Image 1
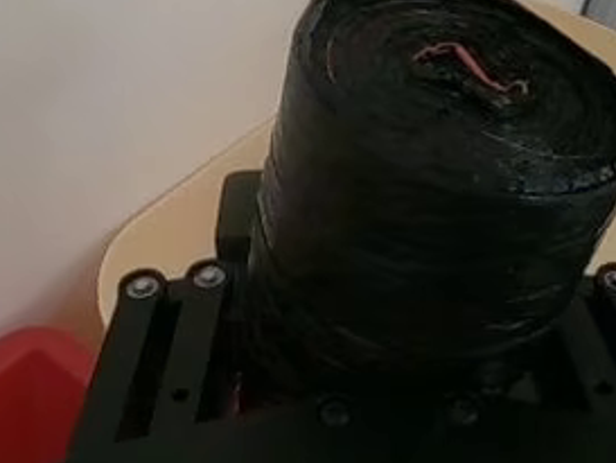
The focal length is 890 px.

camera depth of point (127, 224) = 34.4 centimeters.
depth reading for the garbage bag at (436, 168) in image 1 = 10.6 centimeters.
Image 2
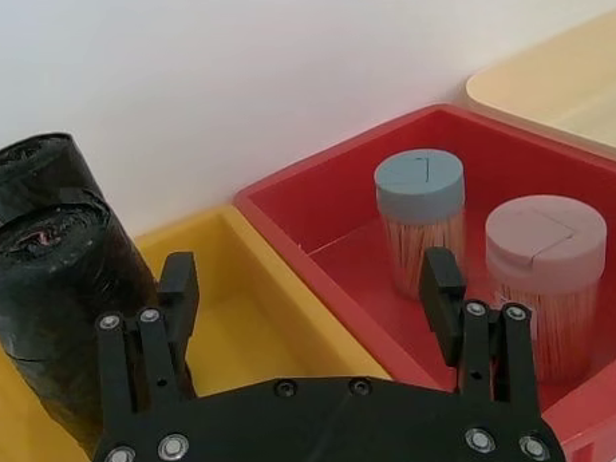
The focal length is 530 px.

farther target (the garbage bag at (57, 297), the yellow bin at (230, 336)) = The yellow bin.
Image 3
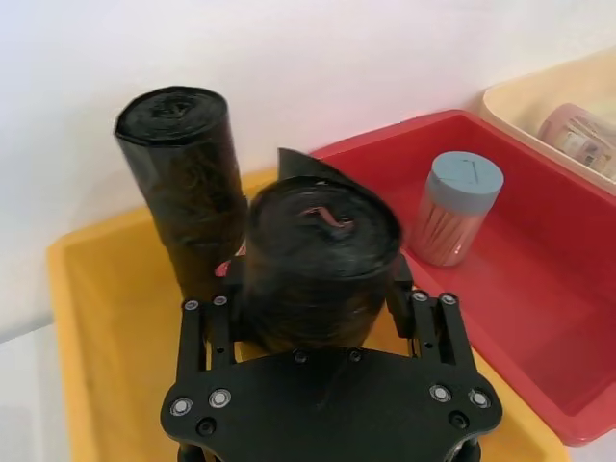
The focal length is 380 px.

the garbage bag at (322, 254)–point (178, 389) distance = 5.7 centimeters.
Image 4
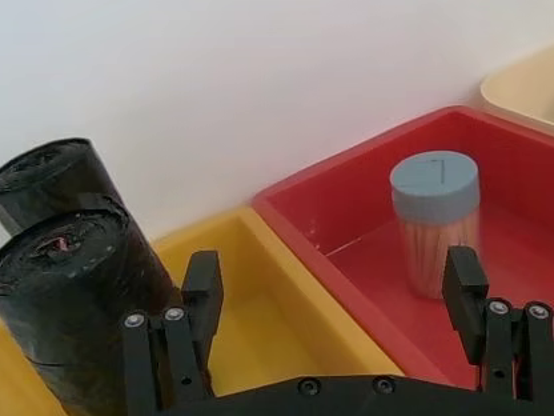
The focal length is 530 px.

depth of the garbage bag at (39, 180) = 22.0 centimeters.
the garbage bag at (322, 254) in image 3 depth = 11.5 centimeters.
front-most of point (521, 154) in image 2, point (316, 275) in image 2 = Point (316, 275) in image 2.
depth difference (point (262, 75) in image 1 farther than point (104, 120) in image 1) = 7.2 centimeters.
